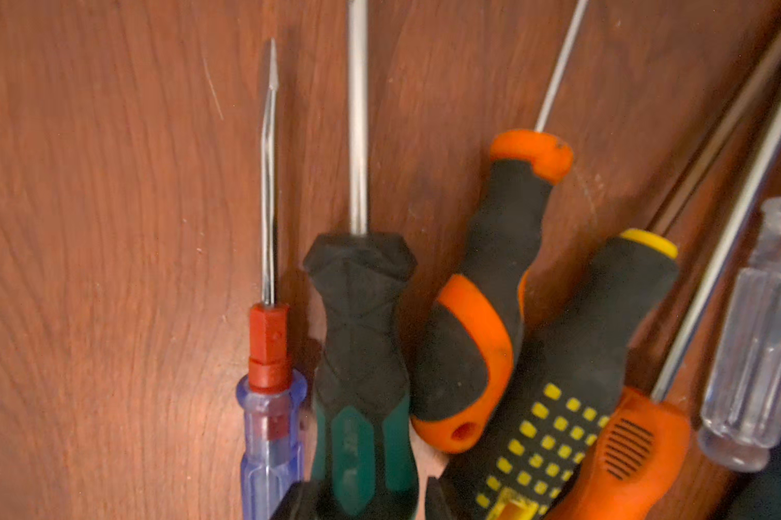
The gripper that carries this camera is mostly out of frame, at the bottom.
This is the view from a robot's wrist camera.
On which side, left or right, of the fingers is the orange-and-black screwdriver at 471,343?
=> right
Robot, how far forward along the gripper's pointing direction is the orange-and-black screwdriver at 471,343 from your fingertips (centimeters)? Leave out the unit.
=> 1.3
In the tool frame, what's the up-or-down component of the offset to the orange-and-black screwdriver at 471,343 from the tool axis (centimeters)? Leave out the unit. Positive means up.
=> 4.0
